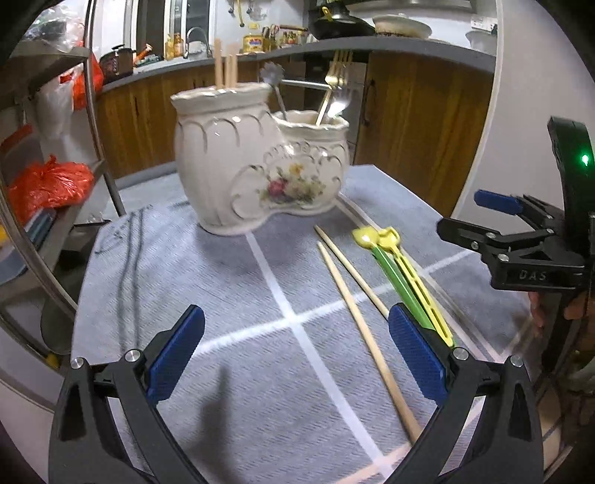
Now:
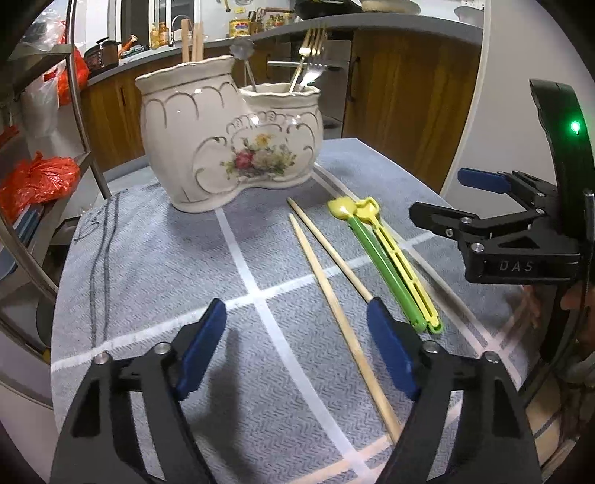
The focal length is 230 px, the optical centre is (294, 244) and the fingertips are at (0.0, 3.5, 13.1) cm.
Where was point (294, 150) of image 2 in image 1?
[323, 180]
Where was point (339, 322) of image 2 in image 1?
[368, 343]
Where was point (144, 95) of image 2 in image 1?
[180, 115]
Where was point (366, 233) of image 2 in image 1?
[388, 261]
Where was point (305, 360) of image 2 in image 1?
[339, 378]
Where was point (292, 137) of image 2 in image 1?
[322, 168]
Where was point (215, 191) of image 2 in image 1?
[247, 216]
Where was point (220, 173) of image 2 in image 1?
[254, 200]
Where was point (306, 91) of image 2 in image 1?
[336, 123]
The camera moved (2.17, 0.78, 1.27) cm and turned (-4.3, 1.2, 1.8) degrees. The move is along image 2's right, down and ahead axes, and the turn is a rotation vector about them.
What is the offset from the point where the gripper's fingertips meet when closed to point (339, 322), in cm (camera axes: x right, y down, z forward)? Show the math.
Match in image 1: (368, 343)
Lens distortion: too large to triangulate
Depth ≈ 13.2 cm
Right of the camera ≈ 2.7 cm
Down from the camera ≈ 4.7 cm
Offset = (right, down, depth) − fingertips = (2.7, 4.7, 13.2) − (0.0, 3.5, 13.1) = (2.7, 1.2, 0.1) cm
Between the fingers? maybe
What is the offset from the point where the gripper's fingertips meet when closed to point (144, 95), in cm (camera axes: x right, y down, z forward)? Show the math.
Match in image 1: (180, 115)
Lens distortion: too large to triangulate
Depth ≈ 11.9 cm
Right of the camera ≈ -11.5 cm
Down from the camera ≈ -11.4 cm
Offset = (right, down, depth) − fingertips = (-11.5, -11.4, 11.9) − (0.0, 3.5, 13.1) = (-11.5, -14.9, -1.2) cm
Between the fingers? no
